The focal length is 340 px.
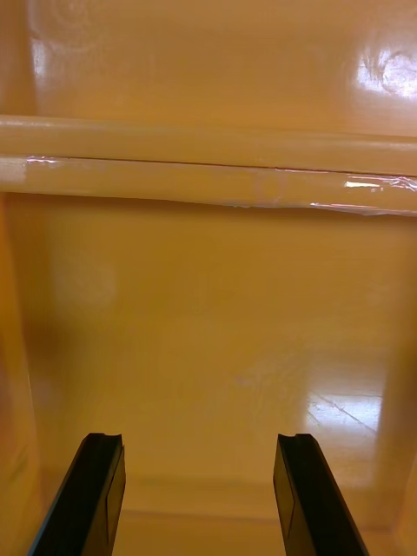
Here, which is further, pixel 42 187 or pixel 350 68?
pixel 350 68

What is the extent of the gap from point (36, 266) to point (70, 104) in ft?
0.335

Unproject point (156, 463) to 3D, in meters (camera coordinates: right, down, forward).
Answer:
(-0.036, 0.151, 0.276)

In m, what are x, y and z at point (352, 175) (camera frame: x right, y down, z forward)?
(0.064, -0.043, 0.144)

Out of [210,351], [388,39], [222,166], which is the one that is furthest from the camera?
[210,351]

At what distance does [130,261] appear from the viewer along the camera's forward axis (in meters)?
0.223

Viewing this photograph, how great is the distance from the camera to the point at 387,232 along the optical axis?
21.4 cm

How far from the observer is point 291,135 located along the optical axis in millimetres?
140

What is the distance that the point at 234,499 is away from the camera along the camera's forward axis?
28.7 centimetres

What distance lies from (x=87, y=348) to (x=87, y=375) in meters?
0.023

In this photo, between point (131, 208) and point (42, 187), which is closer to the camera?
point (42, 187)

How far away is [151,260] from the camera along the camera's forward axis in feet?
0.729

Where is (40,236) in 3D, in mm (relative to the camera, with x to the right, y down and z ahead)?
(-103, -26, 219)

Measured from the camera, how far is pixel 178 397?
0.255 metres

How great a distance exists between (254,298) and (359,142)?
11.7 centimetres

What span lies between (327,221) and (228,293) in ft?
0.253

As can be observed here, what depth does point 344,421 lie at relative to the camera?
0.260m

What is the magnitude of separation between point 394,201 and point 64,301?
203mm

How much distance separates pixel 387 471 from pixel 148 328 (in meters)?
0.227

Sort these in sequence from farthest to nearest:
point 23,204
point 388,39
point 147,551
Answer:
point 147,551 → point 23,204 → point 388,39

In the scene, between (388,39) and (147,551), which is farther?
(147,551)

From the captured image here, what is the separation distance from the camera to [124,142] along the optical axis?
14.3 cm

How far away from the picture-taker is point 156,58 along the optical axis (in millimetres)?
184
